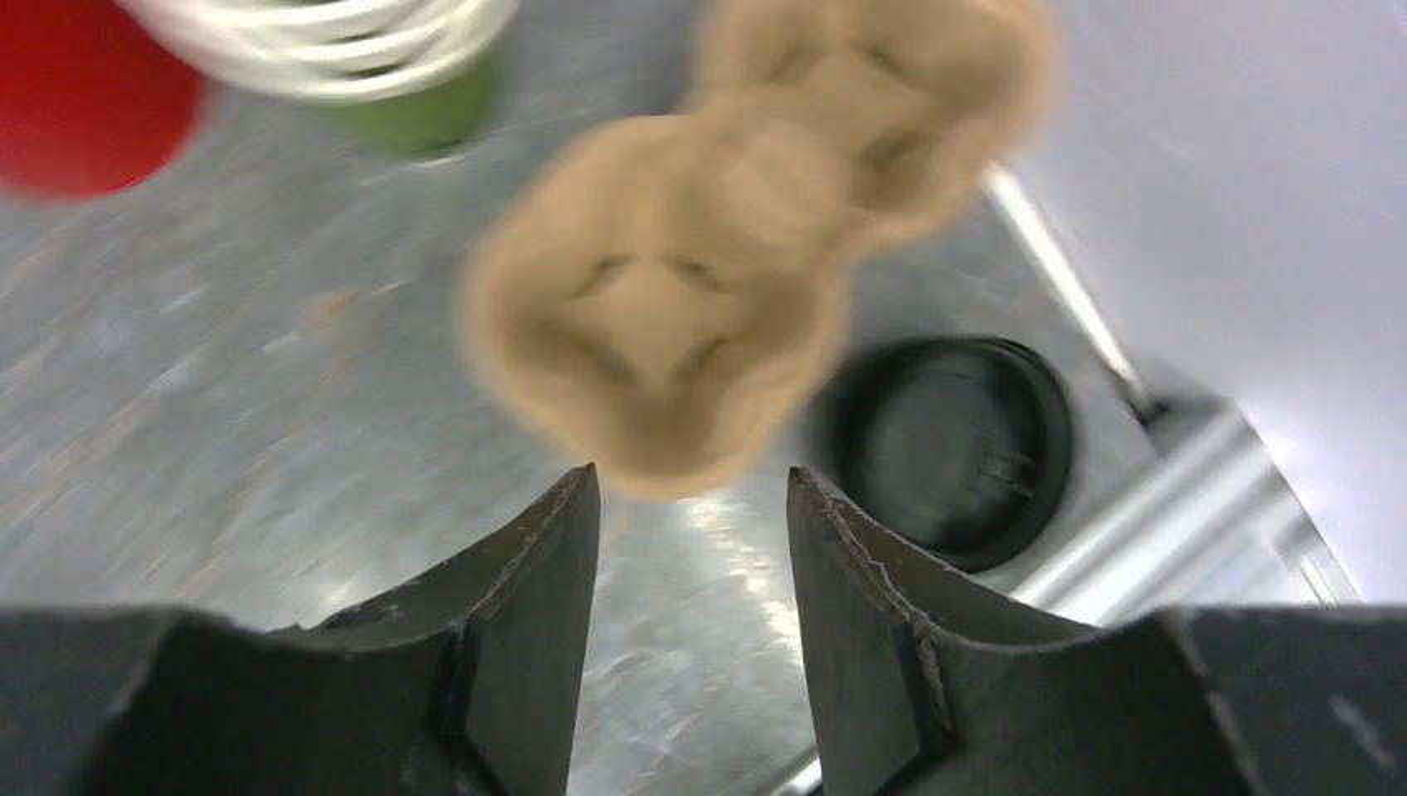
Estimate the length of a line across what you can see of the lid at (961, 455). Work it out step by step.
Physical size ≈ 9.8 cm
Endpoints: (835, 455), (1072, 455)
Size in pixels = 1072 - 835 = 237 px
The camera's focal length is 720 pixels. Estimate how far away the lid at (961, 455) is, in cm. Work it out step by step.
Distance = focal length · physical size / size in pixels = 720 · 9.8 / 237 = 29.8 cm
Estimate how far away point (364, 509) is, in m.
0.279
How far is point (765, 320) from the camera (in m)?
0.252
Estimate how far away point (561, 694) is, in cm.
10.5
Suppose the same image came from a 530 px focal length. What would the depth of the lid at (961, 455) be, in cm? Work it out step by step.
Distance = focal length · physical size / size in pixels = 530 · 9.8 / 237 = 21.9 cm
